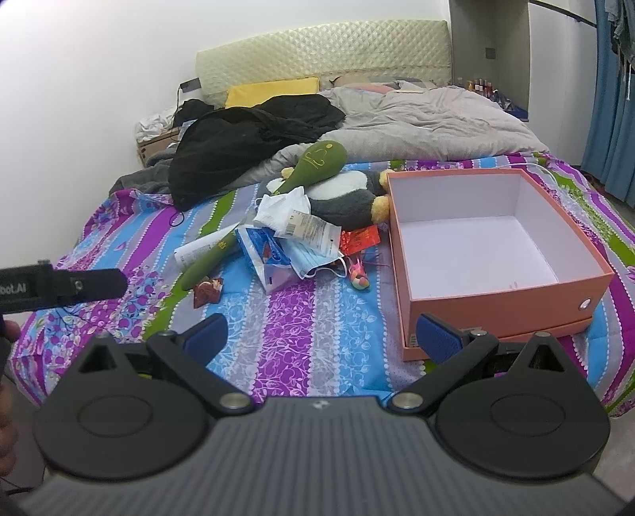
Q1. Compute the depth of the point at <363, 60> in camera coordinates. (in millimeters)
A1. 1741mm

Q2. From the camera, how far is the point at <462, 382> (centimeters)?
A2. 6.4cm

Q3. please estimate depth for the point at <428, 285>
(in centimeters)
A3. 47.1cm

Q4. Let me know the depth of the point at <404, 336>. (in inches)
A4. 14.4in

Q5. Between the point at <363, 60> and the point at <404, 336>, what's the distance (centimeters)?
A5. 197.3cm

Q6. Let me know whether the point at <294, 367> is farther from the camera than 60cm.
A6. No

